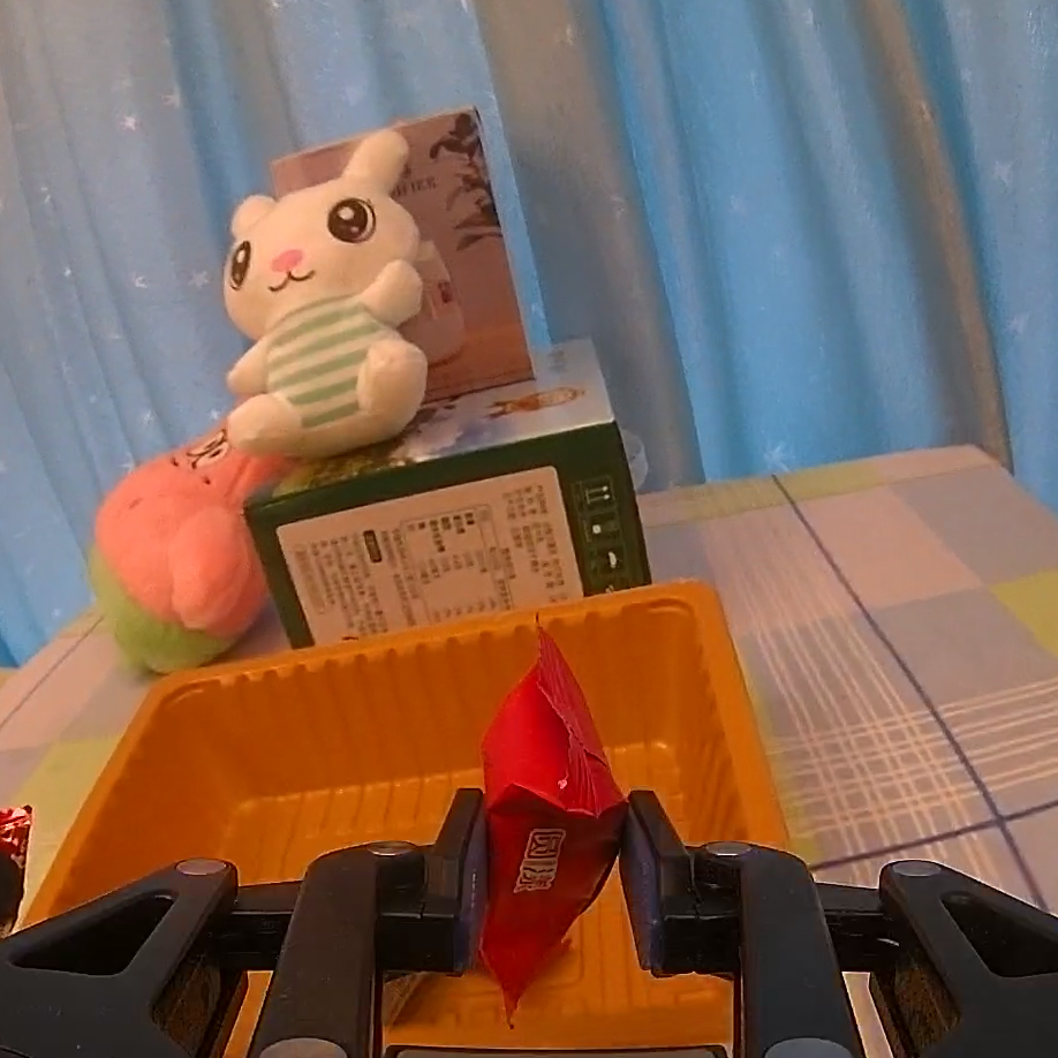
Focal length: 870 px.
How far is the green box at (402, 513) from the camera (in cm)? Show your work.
Physical span ≈ 20.2 cm
Edge pixels: (257, 550), (626, 458)
Span in pixels = √((626 − 257)² + (550 − 458)²) = 380 px
Distance = focal length × physical span / span in pixels = 870 × 20.2 / 380 = 46.2 cm
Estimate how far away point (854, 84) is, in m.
0.545
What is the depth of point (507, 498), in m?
0.433
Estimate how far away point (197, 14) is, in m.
0.668
